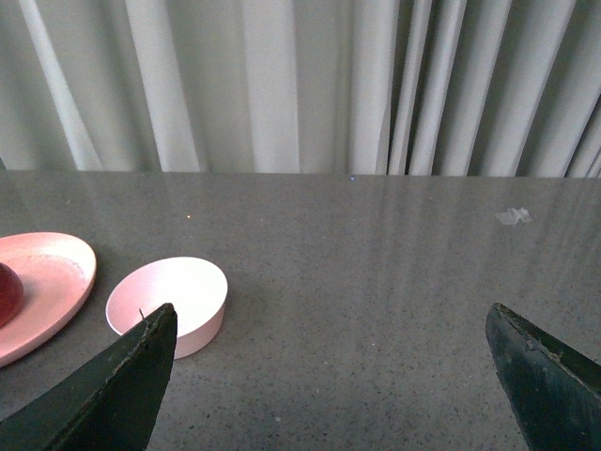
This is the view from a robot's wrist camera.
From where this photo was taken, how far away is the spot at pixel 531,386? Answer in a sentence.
Relative to the camera, the spot at pixel 531,386 sits at a depth of 8.2 cm.
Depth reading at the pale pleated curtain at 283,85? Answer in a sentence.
The z-distance from the camera to the pale pleated curtain at 283,85 is 63.3 cm.
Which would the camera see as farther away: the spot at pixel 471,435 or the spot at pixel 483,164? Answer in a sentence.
Comparing the spot at pixel 483,164 and the spot at pixel 471,435, the more distant object is the spot at pixel 483,164.
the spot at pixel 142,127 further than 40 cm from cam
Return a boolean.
True
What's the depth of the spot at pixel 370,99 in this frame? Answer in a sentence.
The distance between the lens and the spot at pixel 370,99 is 63.8 cm.
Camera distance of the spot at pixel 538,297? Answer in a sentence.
The spot at pixel 538,297 appears at a camera distance of 44.1 cm.
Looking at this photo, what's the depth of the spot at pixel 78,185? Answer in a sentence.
The spot at pixel 78,185 appears at a camera distance of 71.9 cm.
